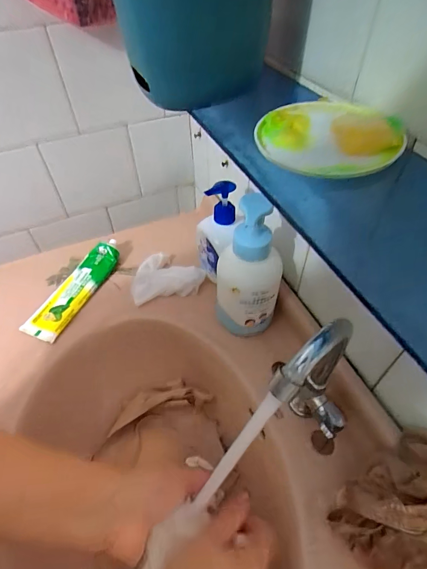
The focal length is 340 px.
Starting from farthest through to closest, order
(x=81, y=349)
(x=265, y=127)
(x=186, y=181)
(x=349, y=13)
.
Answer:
(x=186, y=181)
(x=81, y=349)
(x=349, y=13)
(x=265, y=127)

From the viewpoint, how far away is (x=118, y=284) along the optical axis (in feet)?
1.769

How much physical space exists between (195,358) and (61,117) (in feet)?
1.397

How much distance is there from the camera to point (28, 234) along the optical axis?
640 millimetres

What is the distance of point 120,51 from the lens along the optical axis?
487 mm

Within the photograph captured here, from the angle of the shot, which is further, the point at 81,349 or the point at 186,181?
the point at 186,181

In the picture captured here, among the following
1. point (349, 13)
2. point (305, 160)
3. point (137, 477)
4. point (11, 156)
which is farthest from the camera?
point (11, 156)

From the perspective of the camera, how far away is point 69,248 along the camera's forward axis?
1.958 feet

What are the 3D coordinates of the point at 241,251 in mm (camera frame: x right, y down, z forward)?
(32, -38, 390)

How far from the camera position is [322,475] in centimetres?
37.3

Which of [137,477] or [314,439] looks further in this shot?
[314,439]

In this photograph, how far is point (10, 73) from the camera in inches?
18.41

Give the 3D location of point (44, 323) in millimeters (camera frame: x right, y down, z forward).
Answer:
(-240, 56, 482)

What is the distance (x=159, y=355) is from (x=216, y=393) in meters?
0.100

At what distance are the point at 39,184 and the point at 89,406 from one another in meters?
0.390

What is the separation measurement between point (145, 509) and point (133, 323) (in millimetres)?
248

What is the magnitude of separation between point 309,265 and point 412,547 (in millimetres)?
291

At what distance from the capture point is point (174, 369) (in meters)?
0.496

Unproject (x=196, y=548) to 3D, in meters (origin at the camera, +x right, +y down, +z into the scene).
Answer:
(-0.016, 0.237, 0.306)

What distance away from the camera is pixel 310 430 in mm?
404

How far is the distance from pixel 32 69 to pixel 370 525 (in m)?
0.666

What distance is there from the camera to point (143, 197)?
0.702m

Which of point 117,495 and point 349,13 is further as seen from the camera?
point 349,13
